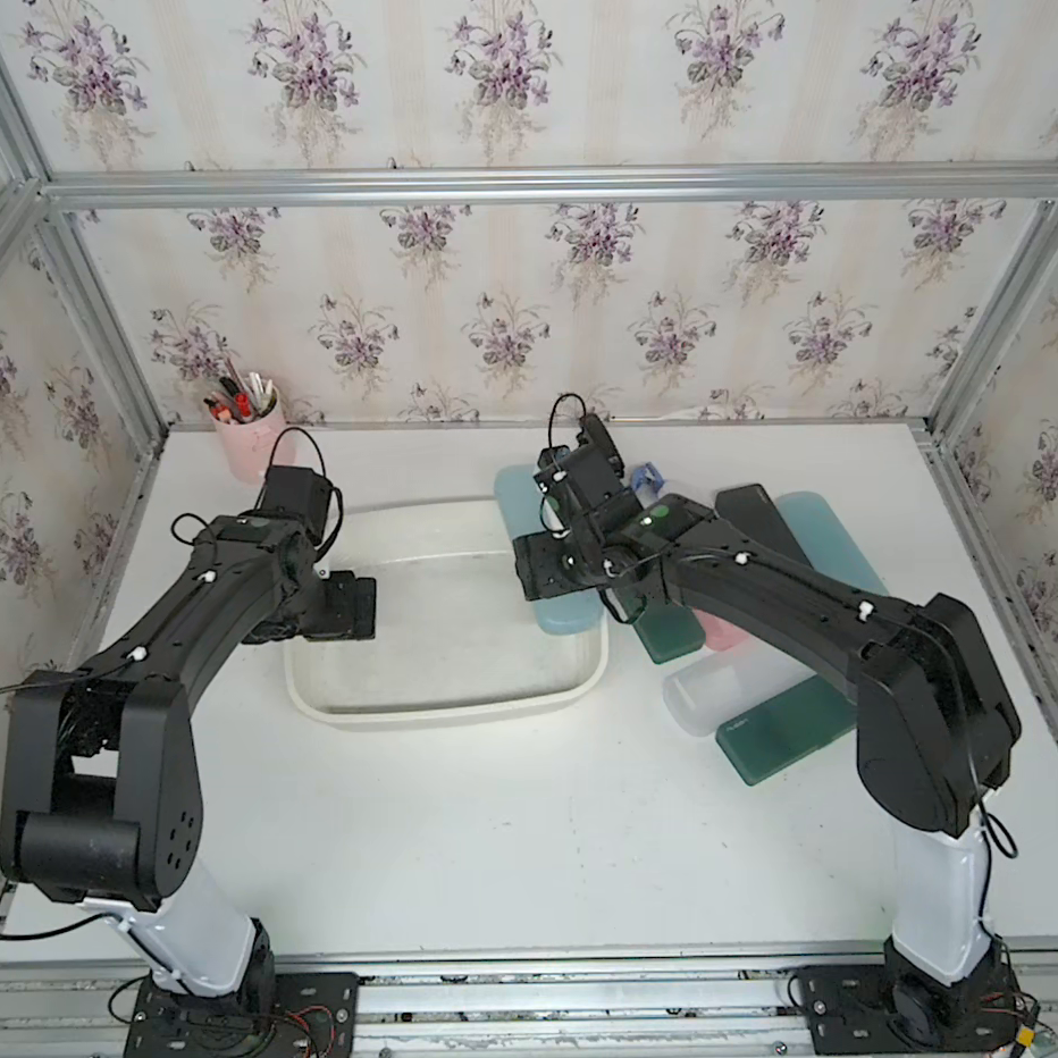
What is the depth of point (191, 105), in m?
0.910
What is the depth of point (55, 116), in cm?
90.5
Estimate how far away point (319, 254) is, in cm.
105.2
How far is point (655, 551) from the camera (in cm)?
64.1
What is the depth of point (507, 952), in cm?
79.0
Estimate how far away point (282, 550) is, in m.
0.649
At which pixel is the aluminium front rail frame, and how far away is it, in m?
(689, 1043), 0.739 m
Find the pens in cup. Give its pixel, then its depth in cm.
(231, 402), 109.6 cm
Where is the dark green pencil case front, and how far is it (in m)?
(763, 741), 0.909 m
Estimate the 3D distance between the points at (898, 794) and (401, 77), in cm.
83.4
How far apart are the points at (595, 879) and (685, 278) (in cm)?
74.5
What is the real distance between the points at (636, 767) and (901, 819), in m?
0.395
